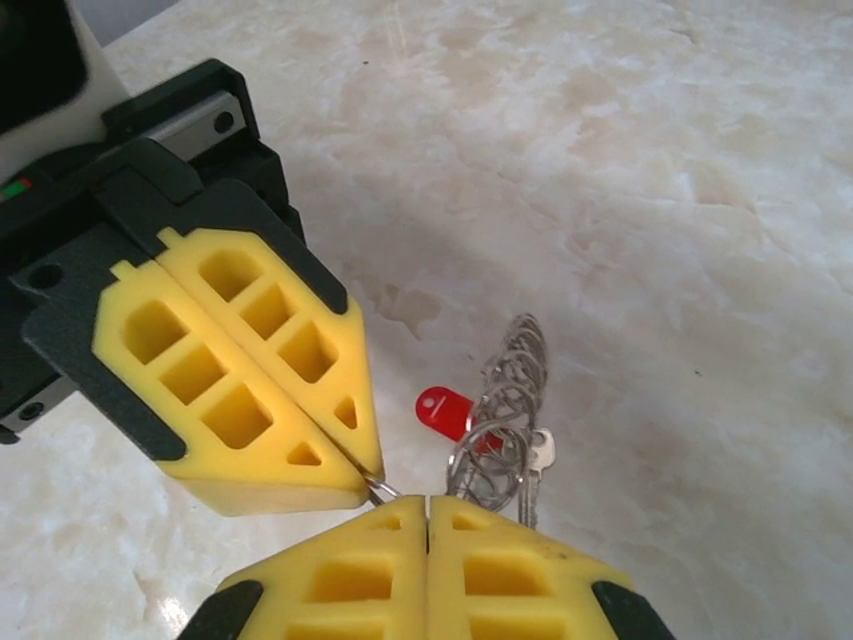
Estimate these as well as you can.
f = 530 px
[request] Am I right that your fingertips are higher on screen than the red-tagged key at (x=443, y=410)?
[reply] no
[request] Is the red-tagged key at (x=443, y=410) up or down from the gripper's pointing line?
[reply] down
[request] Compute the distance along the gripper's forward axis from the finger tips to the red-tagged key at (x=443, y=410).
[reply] 152 mm
